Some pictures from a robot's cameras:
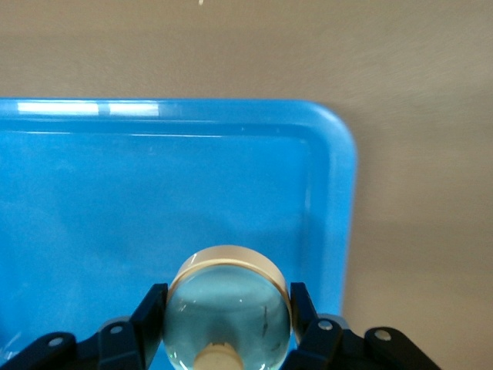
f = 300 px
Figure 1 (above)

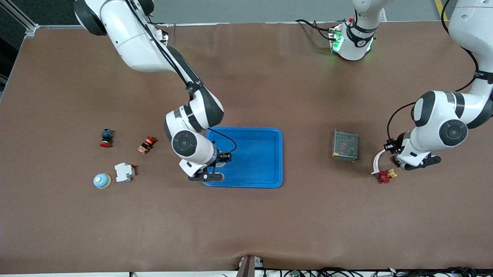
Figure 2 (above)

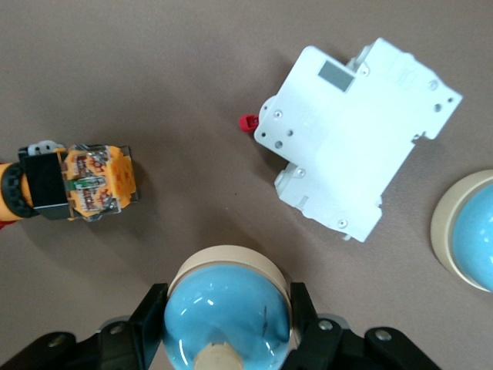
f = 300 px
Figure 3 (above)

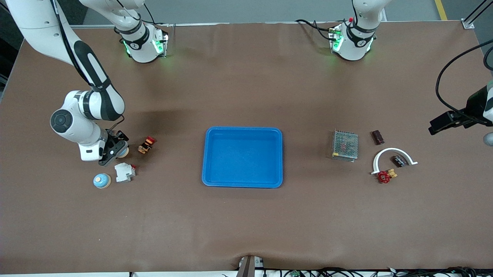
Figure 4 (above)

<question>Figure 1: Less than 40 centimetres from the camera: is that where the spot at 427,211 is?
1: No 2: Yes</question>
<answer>2</answer>
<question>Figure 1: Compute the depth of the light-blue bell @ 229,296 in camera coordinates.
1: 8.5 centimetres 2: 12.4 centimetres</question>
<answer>2</answer>
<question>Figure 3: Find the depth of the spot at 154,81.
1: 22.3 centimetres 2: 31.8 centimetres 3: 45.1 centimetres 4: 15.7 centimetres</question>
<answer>4</answer>
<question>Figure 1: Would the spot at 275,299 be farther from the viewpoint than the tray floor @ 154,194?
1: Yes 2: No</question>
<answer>2</answer>
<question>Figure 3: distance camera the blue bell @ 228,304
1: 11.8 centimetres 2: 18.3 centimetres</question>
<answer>1</answer>
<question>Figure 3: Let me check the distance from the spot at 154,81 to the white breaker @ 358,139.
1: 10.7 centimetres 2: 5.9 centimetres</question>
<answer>1</answer>
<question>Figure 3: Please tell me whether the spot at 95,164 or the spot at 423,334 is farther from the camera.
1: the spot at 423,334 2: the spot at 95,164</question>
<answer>1</answer>
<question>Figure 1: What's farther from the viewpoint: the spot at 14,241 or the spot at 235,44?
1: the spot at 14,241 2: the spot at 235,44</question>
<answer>1</answer>
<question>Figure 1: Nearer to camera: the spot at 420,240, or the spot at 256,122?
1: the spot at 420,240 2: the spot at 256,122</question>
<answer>2</answer>
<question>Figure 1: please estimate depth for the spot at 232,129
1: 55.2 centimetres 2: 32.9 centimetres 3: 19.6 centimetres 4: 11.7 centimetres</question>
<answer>3</answer>
